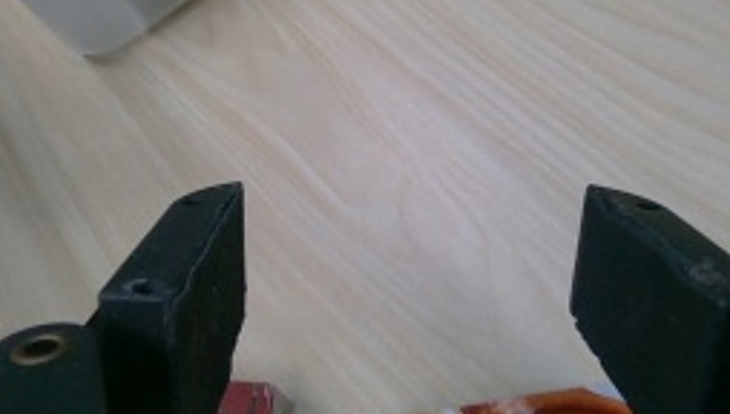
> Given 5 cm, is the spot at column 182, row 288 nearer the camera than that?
no
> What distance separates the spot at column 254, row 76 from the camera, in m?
0.274 m
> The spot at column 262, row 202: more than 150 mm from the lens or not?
yes
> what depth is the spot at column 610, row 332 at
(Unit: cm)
9.1 cm
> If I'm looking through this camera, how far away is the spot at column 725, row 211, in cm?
21.1 cm
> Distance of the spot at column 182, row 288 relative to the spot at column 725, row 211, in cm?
19.9 cm
